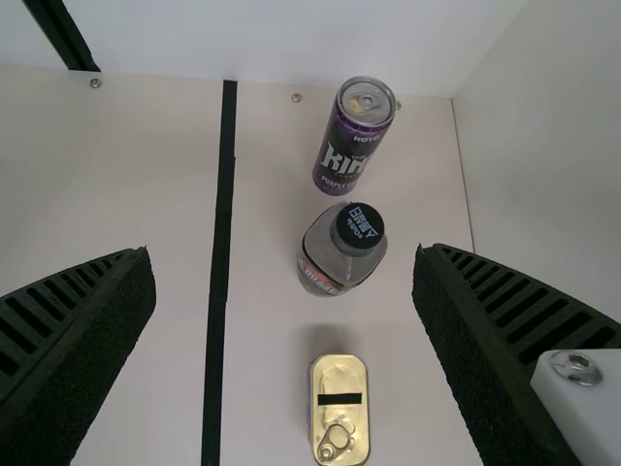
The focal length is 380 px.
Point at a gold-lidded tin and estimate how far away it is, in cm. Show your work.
Location: (337, 376)
Edges: (310, 410), (368, 410)
Size in pixels = 368 - 310 = 58 px
True size: about 5.5 cm
Distance from the camera = focal length * true size / size in pixels = 380 * 5.5 / 58 = 36.0 cm
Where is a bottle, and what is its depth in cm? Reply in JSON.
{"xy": [343, 245], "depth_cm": 28.7}
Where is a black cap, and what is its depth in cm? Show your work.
Location: (359, 220)
Edges: (336, 226), (383, 226)
Size in pixels = 383 - 336 = 47 px
True size: about 3.7 cm
Distance from the camera = focal length * true size / size in pixels = 380 * 3.7 / 47 = 29.9 cm
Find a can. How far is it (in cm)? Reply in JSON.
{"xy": [365, 104], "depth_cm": 34.2}
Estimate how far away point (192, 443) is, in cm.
37.2
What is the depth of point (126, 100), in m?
0.476
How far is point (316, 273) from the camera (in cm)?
33.7
